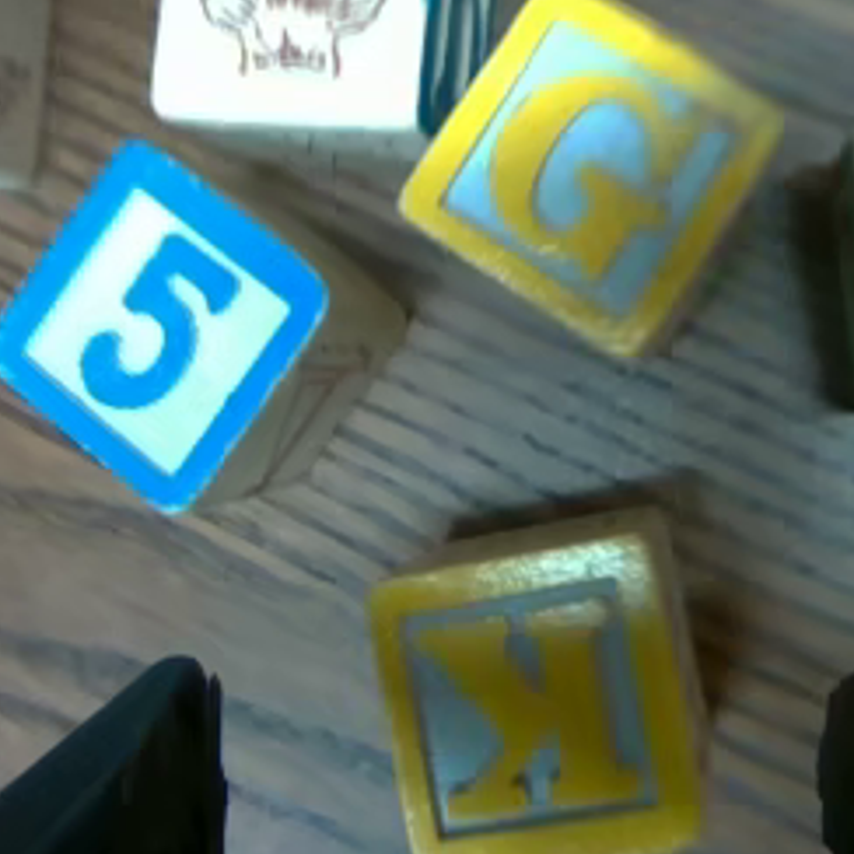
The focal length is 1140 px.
- Would panning the wrist camera slightly right bring the yellow cube seen at x=603, y=145 nearer the image centre?
- yes
- Would the yellow cube seen at x=603, y=145 survive a crop that discards the right half of the image?
- no
